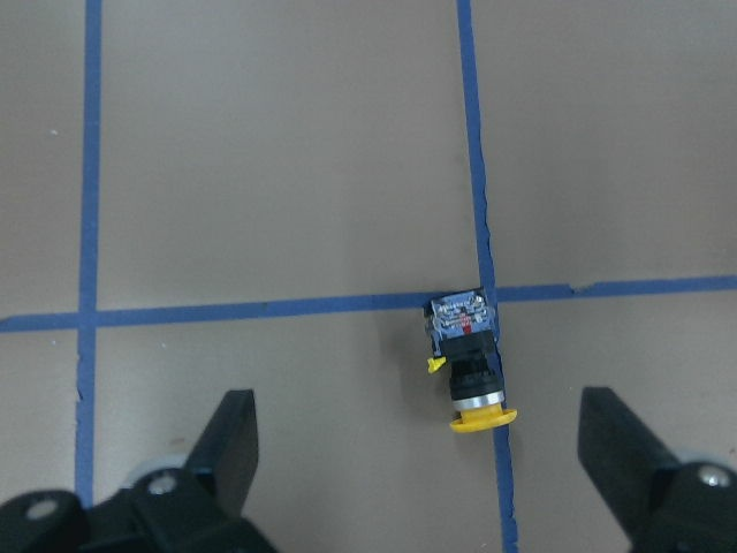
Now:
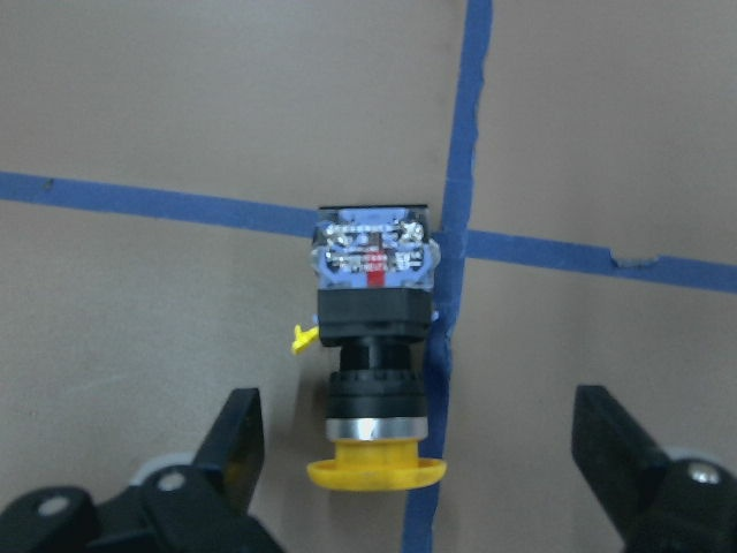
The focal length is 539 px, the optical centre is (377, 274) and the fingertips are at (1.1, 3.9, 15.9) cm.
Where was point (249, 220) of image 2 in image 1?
[381, 304]
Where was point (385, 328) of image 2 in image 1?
[477, 352]
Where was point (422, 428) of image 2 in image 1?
[501, 396]
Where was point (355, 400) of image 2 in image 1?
[469, 389]
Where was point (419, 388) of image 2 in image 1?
[497, 377]
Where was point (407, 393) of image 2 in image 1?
[493, 381]
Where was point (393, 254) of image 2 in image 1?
[472, 315]
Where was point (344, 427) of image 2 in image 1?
[464, 403]
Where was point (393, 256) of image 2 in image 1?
[473, 316]
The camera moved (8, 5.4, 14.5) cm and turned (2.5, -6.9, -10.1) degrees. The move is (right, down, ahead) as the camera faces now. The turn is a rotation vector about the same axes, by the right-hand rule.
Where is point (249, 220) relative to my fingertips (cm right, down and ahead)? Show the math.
In image 1: (381, 304)
Lens distortion: small
Corrected for the turn = (381, 304) rotated by (-2.5, 6.9, 10.1) degrees = (439, 334)
Disparity in x = 439 - 249 = 190 px
Pixels from centre = 439 - 377 = 62 px
Depth = (focal length · move right - pixels from centre · move ahead) / disparity = (539 · 8 - 62 · 14.5) / 190 = (4312 - 899) / 190 = 3413 / 190 = 18.0 cm
Right of the camera = (x - centre x) · depth / focal length = (249 - 377) · 18.0 / 539 = -4.3 cm
Down from the camera = (y - centre y) · depth / focal length = (220 - 274) · 18.0 / 539 = -1.8 cm
Offset = (right, down, depth) - fingertips = (-4.3, -1.8, 18.0) - (1.1, 3.9, 15.9) = (-5.4, -5.7, 2.1) cm
Would closing now pinch that exact spot? no
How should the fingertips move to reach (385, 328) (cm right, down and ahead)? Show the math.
In image 1: (477, 352)
Lens distortion: small
Corrected for the turn = (477, 352) rotated by (-2.5, 6.9, 10.1) degrees = (529, 402)
Disparity in x = 529 - 385 = 144 px
Pixels from centre = 529 - 377 = 152 px
Depth = (focal length · move right - pixels from centre · move ahead) / disparity = (539 · 8 - 152 · 14.5) / 144 = (4312 - 2204) / 144 = 2108 / 144 = 14.6 cm
Right of the camera = (x - centre x) · depth / focal length = (385 - 377) · 14.6 / 539 = 0.2 cm
Down from the camera = (y - centre y) · depth / focal length = (328 - 274) · 14.6 / 539 = 1.5 cm
Offset = (right, down, depth) - fingertips = (0.2, 1.5, 14.6) - (1.1, 3.9, 15.9) = (-0.9, -2.4, -1.3) cm
Would closing now pinch that exact spot? no
